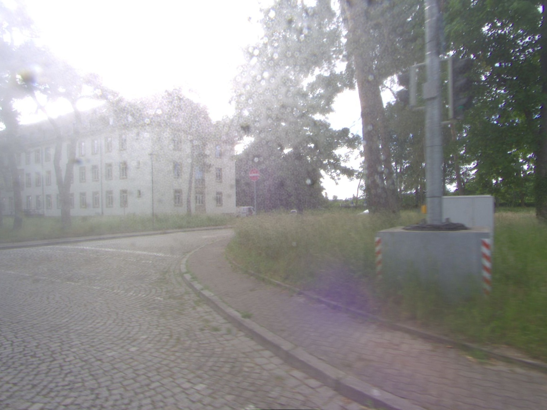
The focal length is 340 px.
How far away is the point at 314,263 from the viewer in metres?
6.54

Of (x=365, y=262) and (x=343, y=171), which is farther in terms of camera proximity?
(x=343, y=171)

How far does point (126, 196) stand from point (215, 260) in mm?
38150

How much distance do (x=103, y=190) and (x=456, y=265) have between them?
48977mm

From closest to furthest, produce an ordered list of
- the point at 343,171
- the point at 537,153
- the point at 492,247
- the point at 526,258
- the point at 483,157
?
the point at 492,247 → the point at 526,258 → the point at 537,153 → the point at 483,157 → the point at 343,171

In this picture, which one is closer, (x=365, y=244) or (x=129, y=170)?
(x=365, y=244)

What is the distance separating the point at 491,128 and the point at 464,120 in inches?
444

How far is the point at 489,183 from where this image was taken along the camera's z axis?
1657 centimetres

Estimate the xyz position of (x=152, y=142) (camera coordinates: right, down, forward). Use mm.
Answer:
(-14625, -7229, 41362)

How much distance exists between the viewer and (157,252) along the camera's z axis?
12914mm

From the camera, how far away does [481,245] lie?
13.3 feet

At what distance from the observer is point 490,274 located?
397 centimetres

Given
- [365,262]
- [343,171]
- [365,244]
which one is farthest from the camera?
[343,171]

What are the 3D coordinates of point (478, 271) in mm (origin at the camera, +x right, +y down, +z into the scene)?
(2511, 789, 4029)

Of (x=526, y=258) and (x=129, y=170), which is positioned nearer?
(x=526, y=258)

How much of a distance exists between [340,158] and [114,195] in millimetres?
35013

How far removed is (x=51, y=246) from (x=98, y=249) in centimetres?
324

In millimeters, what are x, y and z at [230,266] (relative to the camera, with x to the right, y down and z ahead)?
(-1133, 1581, 8955)

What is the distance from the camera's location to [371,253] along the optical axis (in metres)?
5.37

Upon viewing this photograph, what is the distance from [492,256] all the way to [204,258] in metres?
8.14

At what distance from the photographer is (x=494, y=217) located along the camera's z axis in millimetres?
6234

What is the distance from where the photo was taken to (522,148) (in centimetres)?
1598

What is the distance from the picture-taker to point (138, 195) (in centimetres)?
4262
